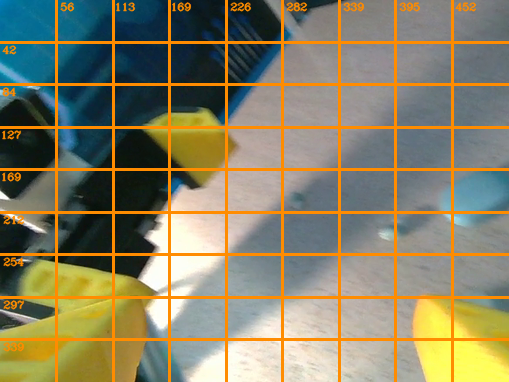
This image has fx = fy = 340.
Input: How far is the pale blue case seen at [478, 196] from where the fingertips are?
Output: It measures 26.6 centimeters.
